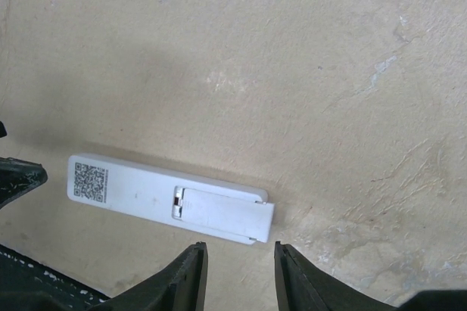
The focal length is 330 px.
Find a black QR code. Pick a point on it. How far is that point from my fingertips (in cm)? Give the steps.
Where the fingertips would meet: at (240, 244), depth ≈ 14.8 cm
Black QR code: at (91, 175), depth ≈ 23.8 cm
Forward = object depth - fingertip depth = 23.8 - 14.8 = 9.0 cm
Right of the fingertips ≈ -11.0 cm
Down from the fingertips ≈ -3.4 cm
Straight-line distance = √(forward² + right² + down²) = √(9.0² + (-11.0)² + (-3.4)²) = 14.6 cm
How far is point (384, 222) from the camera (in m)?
0.214
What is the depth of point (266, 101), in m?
0.218
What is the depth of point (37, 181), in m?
0.209
